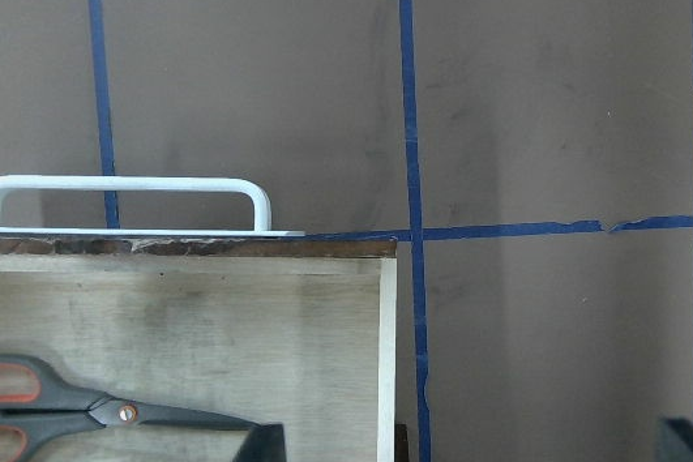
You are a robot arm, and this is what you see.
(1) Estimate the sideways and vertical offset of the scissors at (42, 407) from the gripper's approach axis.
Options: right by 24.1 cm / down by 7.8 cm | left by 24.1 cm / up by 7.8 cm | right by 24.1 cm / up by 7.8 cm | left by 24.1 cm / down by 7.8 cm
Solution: left by 24.1 cm / down by 7.8 cm
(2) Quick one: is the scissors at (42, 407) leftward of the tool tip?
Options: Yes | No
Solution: Yes
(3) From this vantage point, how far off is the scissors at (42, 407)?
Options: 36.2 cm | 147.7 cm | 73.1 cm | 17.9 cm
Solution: 36.2 cm
